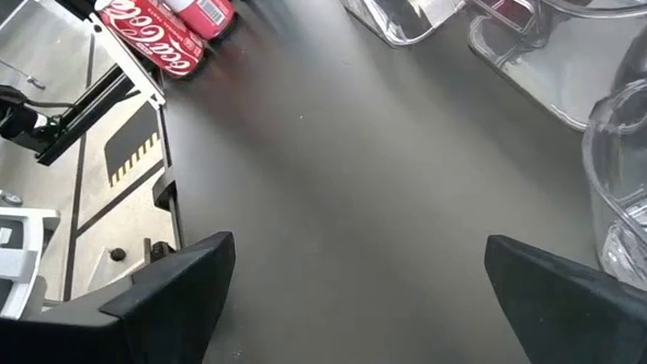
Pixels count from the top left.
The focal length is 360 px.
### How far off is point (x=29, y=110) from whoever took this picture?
approx. 23.4 inches

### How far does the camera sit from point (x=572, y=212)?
approx. 7.8 inches

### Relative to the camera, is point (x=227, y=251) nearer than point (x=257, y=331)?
yep

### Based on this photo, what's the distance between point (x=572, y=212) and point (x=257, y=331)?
approx. 8.8 inches

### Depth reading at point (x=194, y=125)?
approx. 17.2 inches

